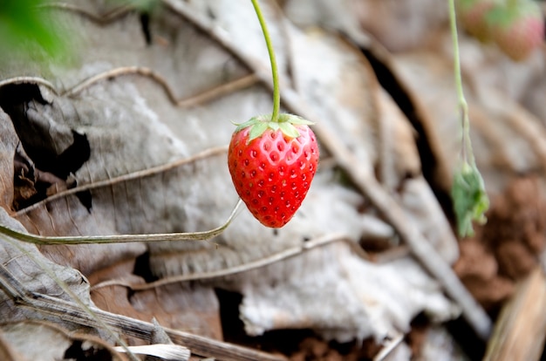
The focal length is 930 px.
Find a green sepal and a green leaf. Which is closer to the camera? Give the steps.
Green sepal: at (275, 126), depth ≈ 27.4 cm
Green leaf: at (468, 199), depth ≈ 33.9 cm
Compare the depths: 27.4 < 33.9
Closer: green sepal
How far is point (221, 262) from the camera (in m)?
0.306
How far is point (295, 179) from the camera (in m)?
0.279
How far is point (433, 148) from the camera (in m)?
0.408
